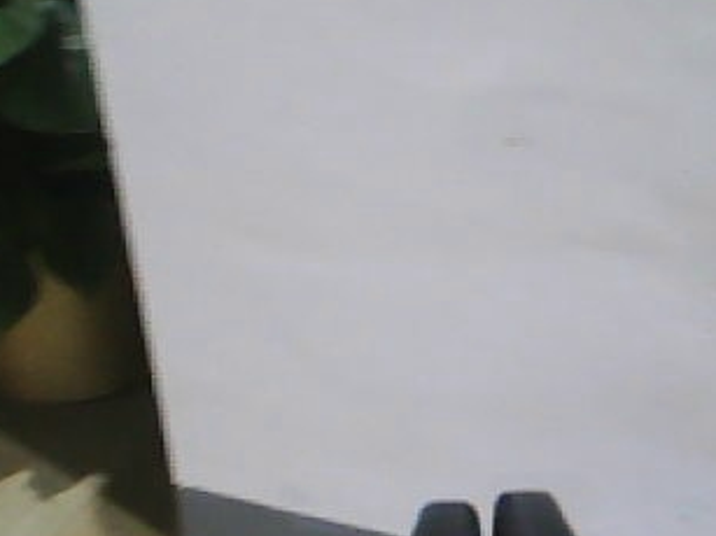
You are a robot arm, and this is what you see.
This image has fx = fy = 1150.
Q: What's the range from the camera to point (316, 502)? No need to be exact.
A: I'd say 55 in.
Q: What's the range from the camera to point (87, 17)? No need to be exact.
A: I'd say 47 in.
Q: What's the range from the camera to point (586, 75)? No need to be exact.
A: I'd say 39 in.
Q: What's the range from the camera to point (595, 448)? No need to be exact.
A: I'd say 46 in.
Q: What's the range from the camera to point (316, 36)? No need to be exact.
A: I'd say 42 in.
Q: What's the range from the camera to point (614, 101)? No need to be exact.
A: I'd say 39 in.
